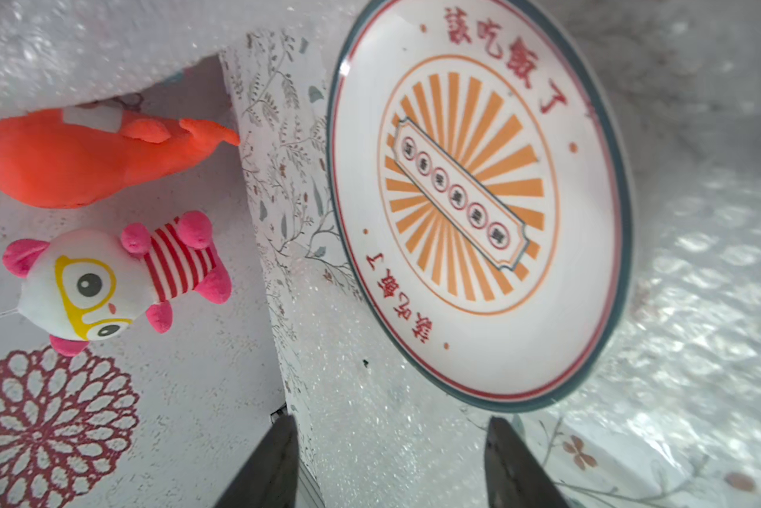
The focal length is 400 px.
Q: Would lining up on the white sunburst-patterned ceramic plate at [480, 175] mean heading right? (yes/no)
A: Yes
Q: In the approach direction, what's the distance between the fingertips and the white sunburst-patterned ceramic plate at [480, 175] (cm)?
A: 10.0 cm
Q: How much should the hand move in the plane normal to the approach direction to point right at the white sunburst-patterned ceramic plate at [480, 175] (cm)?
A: 3.8 cm to the right / 2.6 cm up
